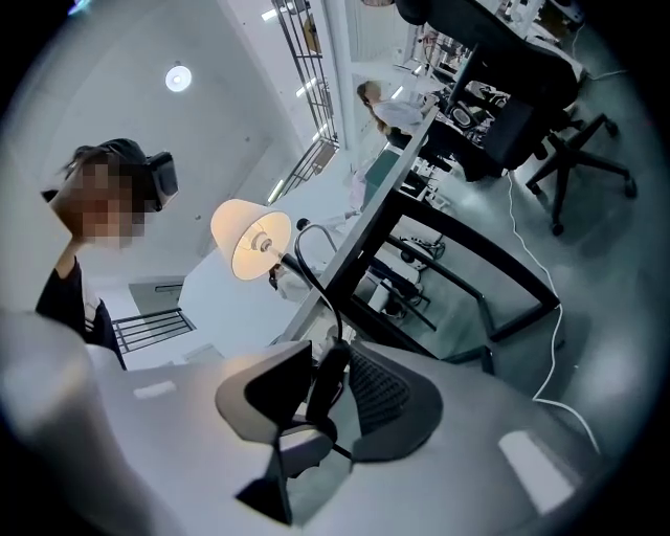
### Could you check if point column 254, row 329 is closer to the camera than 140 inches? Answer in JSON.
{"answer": true}

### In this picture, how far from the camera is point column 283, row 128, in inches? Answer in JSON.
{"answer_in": 166.3}

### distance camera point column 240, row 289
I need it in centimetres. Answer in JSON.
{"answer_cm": 245.8}

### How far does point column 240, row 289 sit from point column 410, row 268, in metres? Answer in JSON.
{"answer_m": 2.587}

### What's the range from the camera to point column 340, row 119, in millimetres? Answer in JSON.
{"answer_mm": 2819}

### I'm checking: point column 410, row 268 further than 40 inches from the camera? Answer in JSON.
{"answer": true}

